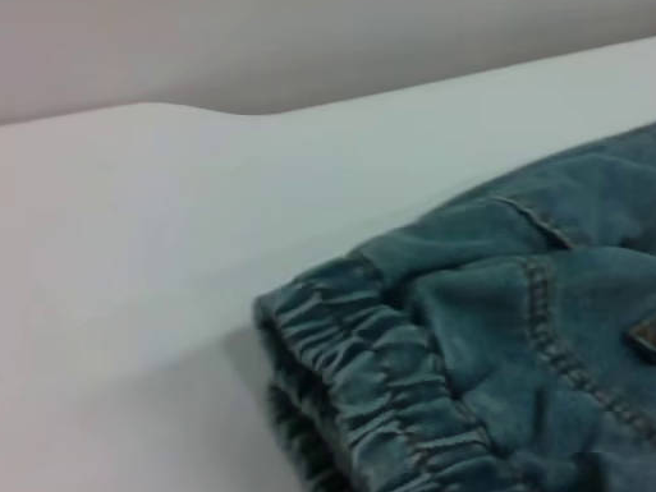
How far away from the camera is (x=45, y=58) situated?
12.60 inches

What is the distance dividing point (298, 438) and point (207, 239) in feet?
0.310

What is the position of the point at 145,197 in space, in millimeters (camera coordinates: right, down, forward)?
(-72, -19, 310)

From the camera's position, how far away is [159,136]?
0.337m

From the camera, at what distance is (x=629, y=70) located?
17.40 inches

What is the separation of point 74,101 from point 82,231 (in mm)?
75

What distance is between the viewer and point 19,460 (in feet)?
0.746

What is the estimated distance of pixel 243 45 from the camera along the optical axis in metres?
0.363

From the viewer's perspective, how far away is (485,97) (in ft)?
1.314

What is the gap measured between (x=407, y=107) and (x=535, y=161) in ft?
0.246

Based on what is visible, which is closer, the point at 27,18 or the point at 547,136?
the point at 27,18

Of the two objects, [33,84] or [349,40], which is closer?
[33,84]

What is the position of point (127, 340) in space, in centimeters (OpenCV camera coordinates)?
(-6.7, 3.2, 26.2)

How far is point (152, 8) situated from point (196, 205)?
0.282 ft

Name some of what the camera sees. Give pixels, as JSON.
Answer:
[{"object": "ruffled waist", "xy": [407, 447]}]

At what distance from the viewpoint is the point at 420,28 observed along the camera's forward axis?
41.0 centimetres

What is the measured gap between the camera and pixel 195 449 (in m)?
0.239
